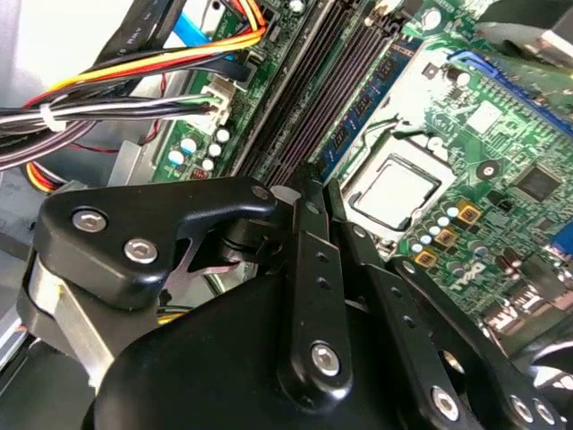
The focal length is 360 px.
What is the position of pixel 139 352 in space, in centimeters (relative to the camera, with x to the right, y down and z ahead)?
(-2.4, 2.3, 5.9)

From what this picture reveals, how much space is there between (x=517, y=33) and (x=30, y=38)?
0.21 m

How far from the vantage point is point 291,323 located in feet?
0.23

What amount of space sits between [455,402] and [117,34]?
0.13 meters

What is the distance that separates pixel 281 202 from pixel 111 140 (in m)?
0.12

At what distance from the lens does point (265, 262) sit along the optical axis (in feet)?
0.37

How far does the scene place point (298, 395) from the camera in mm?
62

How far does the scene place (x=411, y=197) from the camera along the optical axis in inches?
7.63

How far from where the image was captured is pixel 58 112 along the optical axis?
11.9 centimetres

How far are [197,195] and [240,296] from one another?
0.04 m

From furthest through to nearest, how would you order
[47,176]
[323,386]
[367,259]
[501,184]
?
1. [501,184]
2. [47,176]
3. [367,259]
4. [323,386]

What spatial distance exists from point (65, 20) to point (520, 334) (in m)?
0.31

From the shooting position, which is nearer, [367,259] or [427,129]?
[367,259]

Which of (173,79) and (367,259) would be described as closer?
(367,259)

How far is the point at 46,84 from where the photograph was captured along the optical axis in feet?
0.61

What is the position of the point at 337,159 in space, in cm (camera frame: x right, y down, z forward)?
(2.4, -2.4, 16.0)

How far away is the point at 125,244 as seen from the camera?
2.92 inches

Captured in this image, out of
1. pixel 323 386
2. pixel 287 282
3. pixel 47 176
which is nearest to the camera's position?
pixel 323 386

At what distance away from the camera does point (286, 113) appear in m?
0.17

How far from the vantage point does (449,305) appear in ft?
0.37

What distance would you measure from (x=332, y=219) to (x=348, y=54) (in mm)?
77

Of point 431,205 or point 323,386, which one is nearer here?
point 323,386

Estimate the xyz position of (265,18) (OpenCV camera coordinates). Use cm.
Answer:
(-0.8, -7.6, 13.9)
